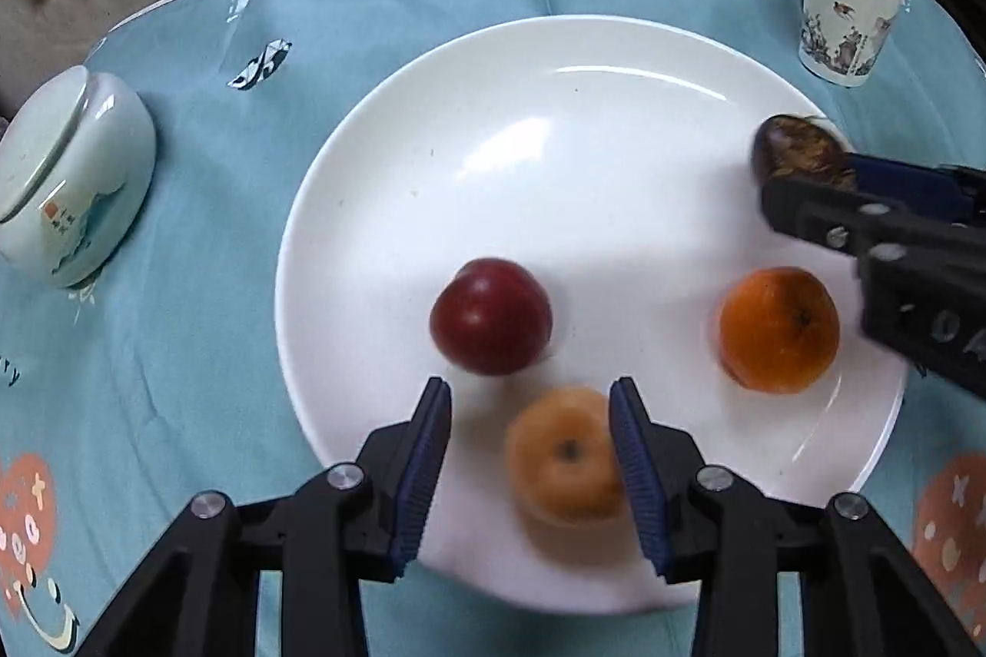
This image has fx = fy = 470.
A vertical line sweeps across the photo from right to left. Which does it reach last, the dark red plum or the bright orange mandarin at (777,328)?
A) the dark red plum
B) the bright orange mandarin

A

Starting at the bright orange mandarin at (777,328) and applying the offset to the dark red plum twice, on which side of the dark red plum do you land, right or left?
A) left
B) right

A

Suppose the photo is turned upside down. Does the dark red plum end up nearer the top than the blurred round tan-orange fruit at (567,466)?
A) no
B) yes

A

